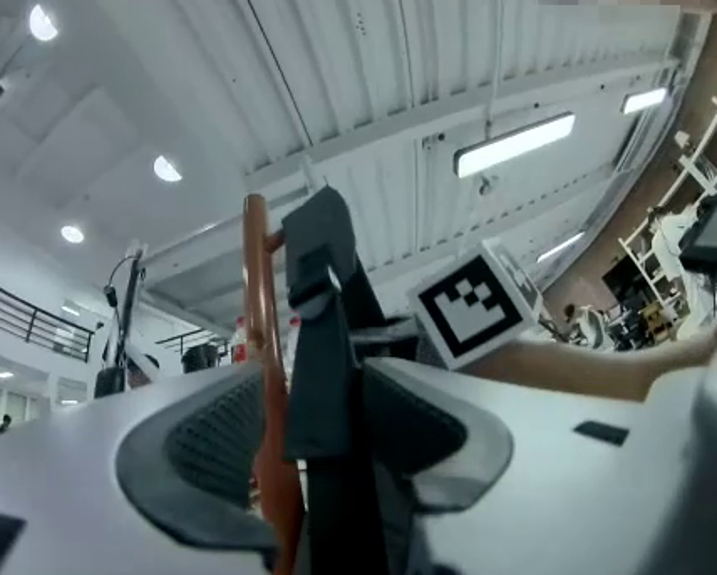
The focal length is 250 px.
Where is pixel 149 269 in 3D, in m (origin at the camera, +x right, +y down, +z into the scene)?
(-0.578, -0.032, 0.564)

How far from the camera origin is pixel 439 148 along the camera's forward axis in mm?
1762

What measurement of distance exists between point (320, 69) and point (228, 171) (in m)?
0.824

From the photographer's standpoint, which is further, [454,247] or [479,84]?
[454,247]

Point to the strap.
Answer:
(319,304)

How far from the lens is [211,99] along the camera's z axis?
921 mm

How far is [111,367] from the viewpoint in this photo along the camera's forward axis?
389 millimetres

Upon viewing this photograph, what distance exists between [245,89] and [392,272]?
2.508m

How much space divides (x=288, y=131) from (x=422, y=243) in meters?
2.106

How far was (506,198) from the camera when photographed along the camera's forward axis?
8.995 ft

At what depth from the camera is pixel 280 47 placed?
841 mm

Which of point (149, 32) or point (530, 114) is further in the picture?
point (530, 114)

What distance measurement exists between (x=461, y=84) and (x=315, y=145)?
1075 mm

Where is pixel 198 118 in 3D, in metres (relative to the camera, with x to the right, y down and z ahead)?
(-0.819, -0.871, 0.961)

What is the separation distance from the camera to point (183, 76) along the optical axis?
75.7 cm

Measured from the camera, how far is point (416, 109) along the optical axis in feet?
4.489

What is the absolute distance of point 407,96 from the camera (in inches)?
51.53

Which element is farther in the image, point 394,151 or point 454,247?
point 454,247
